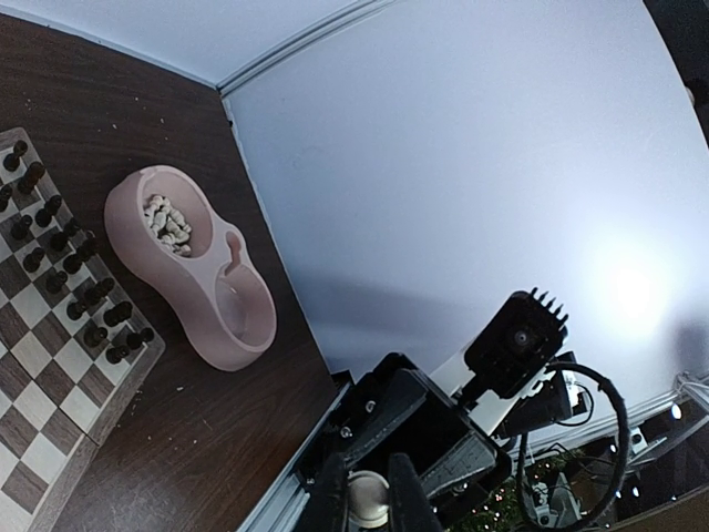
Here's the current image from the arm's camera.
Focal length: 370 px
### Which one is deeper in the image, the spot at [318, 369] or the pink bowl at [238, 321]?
the spot at [318, 369]

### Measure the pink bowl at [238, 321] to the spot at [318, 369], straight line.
roughly 23.6 cm

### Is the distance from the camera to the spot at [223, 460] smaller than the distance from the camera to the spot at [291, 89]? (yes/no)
yes

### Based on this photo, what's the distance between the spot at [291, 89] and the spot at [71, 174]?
roughly 54.1 cm

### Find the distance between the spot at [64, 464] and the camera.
roughly 20.4 cm

